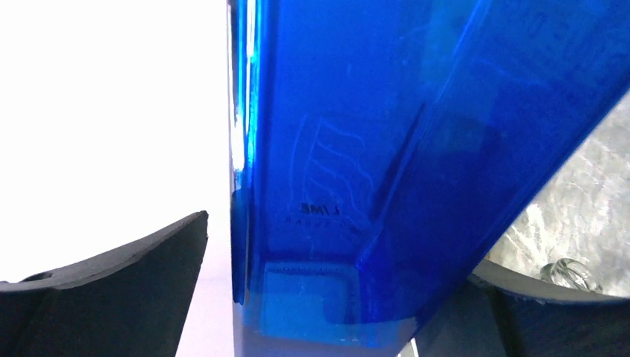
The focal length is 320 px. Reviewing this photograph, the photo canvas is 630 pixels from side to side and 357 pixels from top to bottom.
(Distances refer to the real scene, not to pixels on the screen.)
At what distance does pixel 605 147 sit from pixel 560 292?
233mm

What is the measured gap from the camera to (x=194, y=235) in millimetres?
125

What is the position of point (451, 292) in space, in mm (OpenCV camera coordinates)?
(40, 33, 93)

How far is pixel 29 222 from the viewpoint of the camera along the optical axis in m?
0.564

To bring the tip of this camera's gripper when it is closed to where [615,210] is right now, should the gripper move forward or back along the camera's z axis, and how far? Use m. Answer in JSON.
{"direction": "forward", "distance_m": 0.074}

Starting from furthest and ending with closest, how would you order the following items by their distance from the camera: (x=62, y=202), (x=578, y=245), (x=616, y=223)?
(x=62, y=202) > (x=578, y=245) > (x=616, y=223)

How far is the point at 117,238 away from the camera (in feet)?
2.088

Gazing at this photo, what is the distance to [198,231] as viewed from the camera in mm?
130

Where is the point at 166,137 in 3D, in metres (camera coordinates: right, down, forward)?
(-0.269, -0.079, 0.582)

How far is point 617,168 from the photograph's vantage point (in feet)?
0.730

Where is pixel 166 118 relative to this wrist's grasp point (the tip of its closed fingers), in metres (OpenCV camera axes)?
(-0.256, -0.127, 0.415)

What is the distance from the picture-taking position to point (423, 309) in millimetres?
96

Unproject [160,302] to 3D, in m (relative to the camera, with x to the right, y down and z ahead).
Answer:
(-0.046, 0.037, 0.096)

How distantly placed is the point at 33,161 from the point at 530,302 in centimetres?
67.4

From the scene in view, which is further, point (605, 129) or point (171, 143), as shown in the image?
point (171, 143)

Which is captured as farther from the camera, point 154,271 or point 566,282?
point 566,282

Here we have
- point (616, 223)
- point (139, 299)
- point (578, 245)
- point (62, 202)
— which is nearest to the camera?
point (139, 299)

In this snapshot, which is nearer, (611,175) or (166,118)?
(611,175)

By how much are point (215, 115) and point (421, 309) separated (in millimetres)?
562

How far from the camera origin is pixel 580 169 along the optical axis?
0.813 ft

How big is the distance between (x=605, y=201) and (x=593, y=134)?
0.168ft

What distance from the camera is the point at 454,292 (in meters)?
0.092

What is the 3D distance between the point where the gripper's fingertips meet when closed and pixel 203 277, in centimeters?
71.1

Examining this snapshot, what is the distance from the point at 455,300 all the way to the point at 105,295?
8.9 centimetres

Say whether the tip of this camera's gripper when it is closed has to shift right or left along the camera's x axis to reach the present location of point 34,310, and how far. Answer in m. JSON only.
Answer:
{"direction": "left", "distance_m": 0.037}

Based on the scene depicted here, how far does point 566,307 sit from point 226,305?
0.748m

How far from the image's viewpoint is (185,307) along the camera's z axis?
0.118 metres
